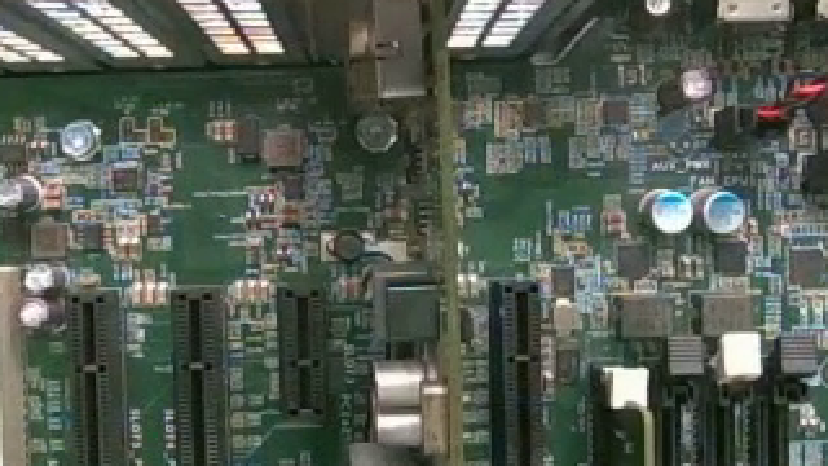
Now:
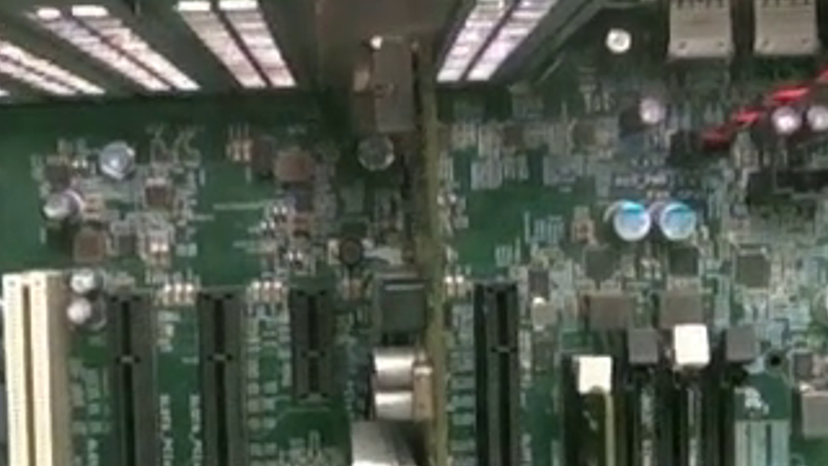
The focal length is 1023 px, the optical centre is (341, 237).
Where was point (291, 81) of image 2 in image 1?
[278, 47]
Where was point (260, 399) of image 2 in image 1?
[244, 414]
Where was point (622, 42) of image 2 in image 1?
[661, 4]
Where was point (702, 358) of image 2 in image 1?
[754, 369]
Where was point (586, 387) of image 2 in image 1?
[619, 402]
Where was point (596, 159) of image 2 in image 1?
[629, 140]
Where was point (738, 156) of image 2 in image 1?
[793, 137]
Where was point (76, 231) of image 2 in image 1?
[33, 222]
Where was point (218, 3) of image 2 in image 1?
out of view
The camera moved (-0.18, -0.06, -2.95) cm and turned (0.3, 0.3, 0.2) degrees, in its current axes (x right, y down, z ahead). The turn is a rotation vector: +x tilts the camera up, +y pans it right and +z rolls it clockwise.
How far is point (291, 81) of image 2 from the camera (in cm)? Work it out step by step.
In image 1: (278, 47)
Lens distortion: small
Corrected for the turn = (278, 47) rotated by (-0.3, -0.3, -0.2) degrees = (272, 53)
Disparity in y = 53 - 81 = -28 px
Pixels from centre = 53 - 237 = -184 px
Depth = (focal length * move down - pixels from centre * move ahead) / disparity = (1023 * (-0.06) - (-184) * (-2.95)) / (-28) = (-61.38 - 542.8) / (-28) = -604.18 / (-28) = 21.6 cm
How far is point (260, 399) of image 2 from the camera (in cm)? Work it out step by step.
In image 1: (244, 414)
Lens distortion: small
Corrected for the turn = (244, 414) rotated by (-0.3, -0.3, -0.2) degrees = (239, 420)
Disparity in x = 239 - 260 = -21 px
Pixels from centre = 239 - 341 = -102 px
Depth = (focal length * move right - pixels from centre * move ahead) / disparity = (1023 * (-0.18) - (-102) * (-2.95)) / (-21) = (-184.14 - 300.9) / (-21) = -485.04 / (-21) = 23.1 cm
